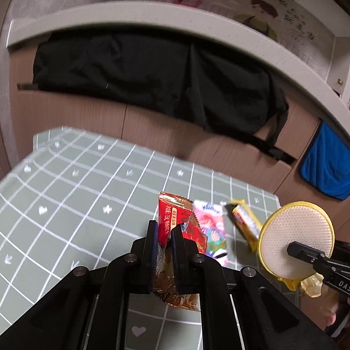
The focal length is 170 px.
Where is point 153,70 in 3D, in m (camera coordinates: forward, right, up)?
(0.271, -0.038, 0.201)

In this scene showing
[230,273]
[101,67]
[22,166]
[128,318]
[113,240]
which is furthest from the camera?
[101,67]

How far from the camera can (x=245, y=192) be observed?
0.366 m

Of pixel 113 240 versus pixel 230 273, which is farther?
pixel 113 240

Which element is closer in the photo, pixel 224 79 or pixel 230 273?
pixel 230 273

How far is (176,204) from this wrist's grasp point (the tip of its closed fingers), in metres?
0.021

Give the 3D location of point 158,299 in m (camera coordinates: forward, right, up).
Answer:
(0.152, -0.016, -0.145)

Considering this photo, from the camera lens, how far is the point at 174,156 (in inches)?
15.64

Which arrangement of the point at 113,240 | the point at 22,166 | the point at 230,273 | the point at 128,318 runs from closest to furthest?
the point at 230,273, the point at 128,318, the point at 113,240, the point at 22,166

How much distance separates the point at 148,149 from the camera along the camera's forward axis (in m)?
0.384

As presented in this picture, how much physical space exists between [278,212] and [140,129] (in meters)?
0.325

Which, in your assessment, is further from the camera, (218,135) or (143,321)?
(218,135)

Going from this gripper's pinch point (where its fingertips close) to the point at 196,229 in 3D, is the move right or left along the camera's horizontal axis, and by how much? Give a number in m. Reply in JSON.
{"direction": "right", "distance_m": 0.027}

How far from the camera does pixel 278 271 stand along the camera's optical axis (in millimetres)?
161

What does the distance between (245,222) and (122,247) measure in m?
0.199

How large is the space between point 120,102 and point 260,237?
372mm

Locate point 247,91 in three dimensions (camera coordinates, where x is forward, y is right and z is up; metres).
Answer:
(0.272, 0.144, 0.164)

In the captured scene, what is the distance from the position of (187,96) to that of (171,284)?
0.923 feet

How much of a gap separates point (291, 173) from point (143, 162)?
384mm

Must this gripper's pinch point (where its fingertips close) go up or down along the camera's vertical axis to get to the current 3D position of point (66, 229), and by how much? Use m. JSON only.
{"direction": "down", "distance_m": 0.033}

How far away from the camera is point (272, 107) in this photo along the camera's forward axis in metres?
0.277

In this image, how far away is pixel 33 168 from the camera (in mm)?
232

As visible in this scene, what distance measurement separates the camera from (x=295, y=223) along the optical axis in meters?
0.154

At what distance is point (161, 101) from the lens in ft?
1.010

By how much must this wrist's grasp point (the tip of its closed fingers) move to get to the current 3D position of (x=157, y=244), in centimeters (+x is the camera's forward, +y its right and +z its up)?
(-3.6, -0.1, -0.1)

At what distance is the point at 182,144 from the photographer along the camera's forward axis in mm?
378

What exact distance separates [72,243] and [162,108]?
11.38 inches
